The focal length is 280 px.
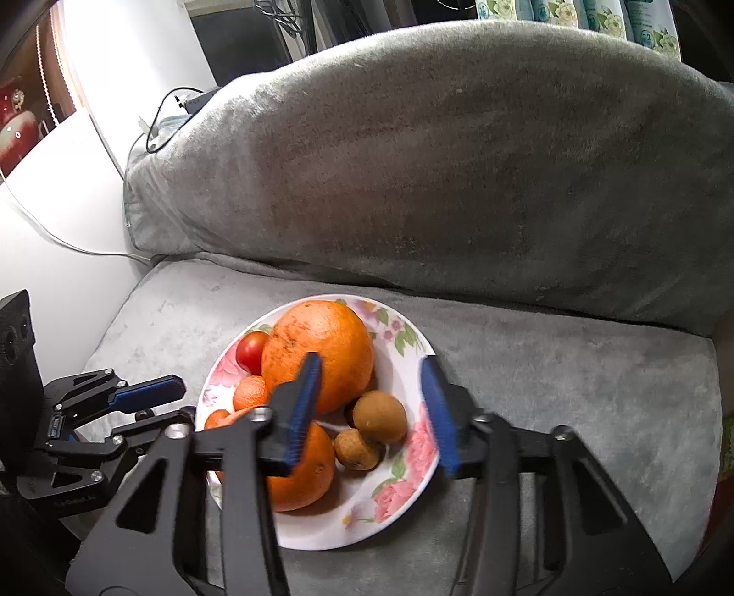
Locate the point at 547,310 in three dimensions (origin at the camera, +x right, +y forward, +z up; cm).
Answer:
(13.7, 18.5, -1.6)

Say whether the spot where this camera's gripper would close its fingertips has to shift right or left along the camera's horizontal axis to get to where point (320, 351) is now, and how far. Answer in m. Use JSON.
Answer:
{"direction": "left", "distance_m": 0.027}

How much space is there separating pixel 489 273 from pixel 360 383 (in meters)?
0.118

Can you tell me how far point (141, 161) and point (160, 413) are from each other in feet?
1.264

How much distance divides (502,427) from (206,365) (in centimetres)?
26.8

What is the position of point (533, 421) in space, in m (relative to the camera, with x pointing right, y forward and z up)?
(0.101, 0.137, -0.081)

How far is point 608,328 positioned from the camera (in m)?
0.153

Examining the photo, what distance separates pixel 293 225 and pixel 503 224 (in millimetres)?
164

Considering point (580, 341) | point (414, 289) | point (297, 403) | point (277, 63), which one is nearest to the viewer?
point (297, 403)

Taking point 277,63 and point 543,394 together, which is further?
point 277,63

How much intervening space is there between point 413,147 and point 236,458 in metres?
0.162

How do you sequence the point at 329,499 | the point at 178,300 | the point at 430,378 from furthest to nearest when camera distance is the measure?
the point at 178,300 > the point at 329,499 > the point at 430,378

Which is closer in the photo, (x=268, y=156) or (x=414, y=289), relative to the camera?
(x=268, y=156)

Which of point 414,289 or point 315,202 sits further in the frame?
point 414,289

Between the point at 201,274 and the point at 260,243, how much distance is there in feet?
0.536

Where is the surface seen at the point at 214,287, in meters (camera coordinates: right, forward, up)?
(-0.200, 0.329, 0.002)

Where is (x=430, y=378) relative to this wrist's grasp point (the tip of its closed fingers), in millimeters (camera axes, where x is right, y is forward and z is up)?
(23, -27, 2)

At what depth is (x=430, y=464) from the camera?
0.117 meters

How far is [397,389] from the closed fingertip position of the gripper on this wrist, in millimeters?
49

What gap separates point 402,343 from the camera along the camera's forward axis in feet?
0.582

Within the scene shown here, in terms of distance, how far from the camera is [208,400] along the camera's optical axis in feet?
0.591

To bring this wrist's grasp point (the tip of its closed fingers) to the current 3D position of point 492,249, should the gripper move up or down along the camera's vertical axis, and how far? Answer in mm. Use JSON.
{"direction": "up", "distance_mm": 63}

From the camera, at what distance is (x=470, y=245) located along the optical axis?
0.600ft

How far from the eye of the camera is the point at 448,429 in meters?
0.074

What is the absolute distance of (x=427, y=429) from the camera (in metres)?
0.135

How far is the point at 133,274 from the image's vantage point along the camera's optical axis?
0.427 metres

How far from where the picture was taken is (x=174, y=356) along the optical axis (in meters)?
0.265
